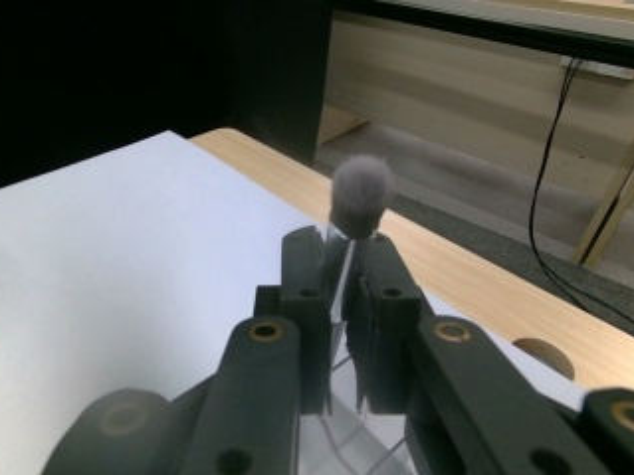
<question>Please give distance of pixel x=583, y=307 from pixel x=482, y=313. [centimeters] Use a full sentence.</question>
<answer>Pixel x=583, y=307 and pixel x=482, y=313 sit about 115.7 centimeters from each other.</answer>
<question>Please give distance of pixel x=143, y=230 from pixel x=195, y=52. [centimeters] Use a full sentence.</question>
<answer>Pixel x=143, y=230 and pixel x=195, y=52 sit about 66.9 centimeters from each other.</answer>
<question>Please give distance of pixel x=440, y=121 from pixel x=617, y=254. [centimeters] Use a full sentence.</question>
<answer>Pixel x=440, y=121 and pixel x=617, y=254 sit about 71.7 centimeters from each other.</answer>
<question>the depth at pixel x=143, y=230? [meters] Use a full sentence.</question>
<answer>From where the picture was taken, pixel x=143, y=230 is about 0.439 meters away.</answer>
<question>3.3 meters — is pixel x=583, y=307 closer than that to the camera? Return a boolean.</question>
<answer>True</answer>
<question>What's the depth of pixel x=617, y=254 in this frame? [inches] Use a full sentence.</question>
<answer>Measured from the camera, pixel x=617, y=254 is 57.0 inches away.</answer>
